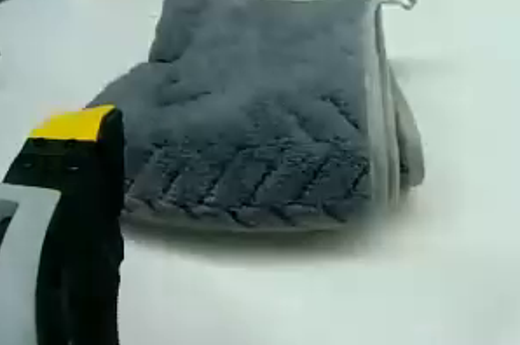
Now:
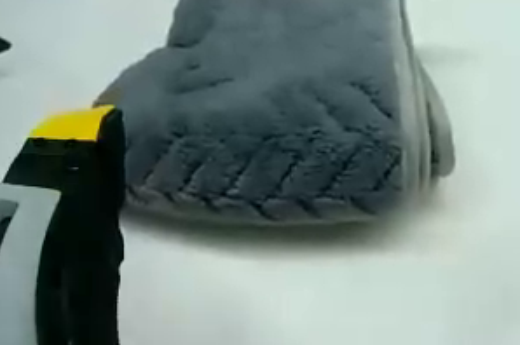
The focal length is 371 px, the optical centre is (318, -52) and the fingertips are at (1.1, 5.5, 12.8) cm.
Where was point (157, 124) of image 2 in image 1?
[138, 136]
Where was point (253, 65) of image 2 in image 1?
[231, 79]
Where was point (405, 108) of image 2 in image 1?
[373, 120]
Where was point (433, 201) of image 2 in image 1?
[405, 209]
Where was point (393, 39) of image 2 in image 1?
[365, 53]
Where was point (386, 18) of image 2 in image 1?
[359, 32]
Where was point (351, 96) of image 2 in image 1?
[321, 109]
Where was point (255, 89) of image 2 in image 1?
[232, 102]
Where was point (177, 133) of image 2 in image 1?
[157, 144]
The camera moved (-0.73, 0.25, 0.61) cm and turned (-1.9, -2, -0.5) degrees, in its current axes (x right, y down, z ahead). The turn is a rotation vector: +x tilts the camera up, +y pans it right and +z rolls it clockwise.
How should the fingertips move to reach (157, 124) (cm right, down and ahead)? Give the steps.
Same point in image 1: (138, 136)
Lens distortion: too large to triangulate
Depth ≈ 13.8 cm
Right of the camera ≈ -7.1 cm
Down from the camera ≈ 7.7 cm
From the fingertips = (right, down, depth) − fingertips = (-7.1, 7.7, 13.8) − (1.1, 5.5, 12.8) = (-8.2, 2.2, 1.0) cm
Would closing now pinch that exact spot? no
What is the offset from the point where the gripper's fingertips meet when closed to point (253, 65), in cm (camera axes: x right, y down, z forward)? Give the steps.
Same point in image 1: (231, 79)
Lens distortion: small
Without the rotation = (231, 79) rotated by (1.9, 2, 0.5) degrees = (244, 64)
Disparity in x = 244 − 253 = -9 px, too small to triangulate
Depth ≈ 18.2 cm
Right of the camera ≈ -3.3 cm
Down from the camera ≈ 6.0 cm
From the fingertips = (right, down, depth) − fingertips = (-3.3, 6.0, 18.2) − (1.1, 5.5, 12.8) = (-4.4, 0.5, 5.4) cm
Would closing now pinch that exact spot? no
